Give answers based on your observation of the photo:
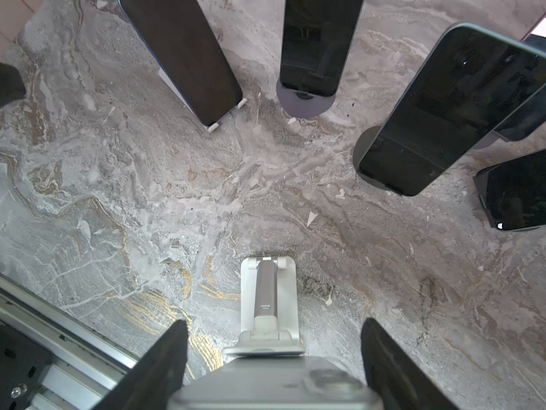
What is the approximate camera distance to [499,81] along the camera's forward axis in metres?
0.156

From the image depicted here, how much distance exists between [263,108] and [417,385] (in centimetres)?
32.3

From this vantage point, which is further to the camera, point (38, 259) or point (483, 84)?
point (38, 259)

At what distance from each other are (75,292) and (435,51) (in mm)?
434

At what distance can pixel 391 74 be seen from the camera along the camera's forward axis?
330 mm

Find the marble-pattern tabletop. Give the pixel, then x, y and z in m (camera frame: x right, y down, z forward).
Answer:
(103, 198), at (-0.229, -0.008, 0.310)

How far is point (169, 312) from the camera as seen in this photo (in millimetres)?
276

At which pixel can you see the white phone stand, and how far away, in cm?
[266,284], 23.4 cm

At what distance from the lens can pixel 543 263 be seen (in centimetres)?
26.9

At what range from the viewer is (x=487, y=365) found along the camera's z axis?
0.822ft

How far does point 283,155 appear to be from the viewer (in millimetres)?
311

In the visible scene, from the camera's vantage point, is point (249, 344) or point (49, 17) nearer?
point (249, 344)

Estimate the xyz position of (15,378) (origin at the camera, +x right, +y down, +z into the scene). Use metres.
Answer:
(-0.290, 0.183, 0.260)

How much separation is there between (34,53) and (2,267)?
0.318 metres

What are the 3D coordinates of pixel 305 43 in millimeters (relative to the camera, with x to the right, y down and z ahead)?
(34, -158, 236)

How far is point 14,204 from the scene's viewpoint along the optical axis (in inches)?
12.36

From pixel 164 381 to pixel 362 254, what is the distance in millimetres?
249

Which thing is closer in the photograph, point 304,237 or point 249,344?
point 249,344

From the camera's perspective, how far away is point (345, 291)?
0.272 m
